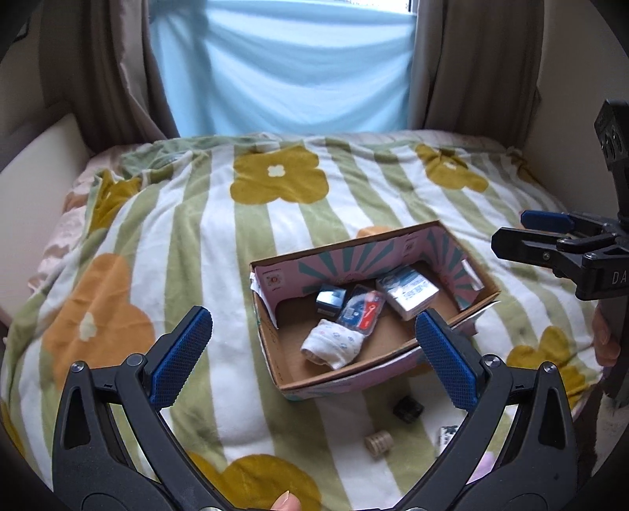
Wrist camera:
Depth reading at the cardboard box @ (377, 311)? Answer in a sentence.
The camera is 346 mm from the cardboard box @ (377, 311).

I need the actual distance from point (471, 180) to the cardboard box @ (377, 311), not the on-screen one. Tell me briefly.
~588 mm

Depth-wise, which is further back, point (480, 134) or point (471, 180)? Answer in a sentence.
Point (480, 134) is further.

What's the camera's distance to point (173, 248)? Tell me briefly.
Looks like 386 mm.

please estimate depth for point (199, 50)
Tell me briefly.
652 mm.

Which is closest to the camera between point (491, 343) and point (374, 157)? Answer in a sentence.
Point (491, 343) is closer.

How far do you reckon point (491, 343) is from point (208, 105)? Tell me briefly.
1176 mm or so.

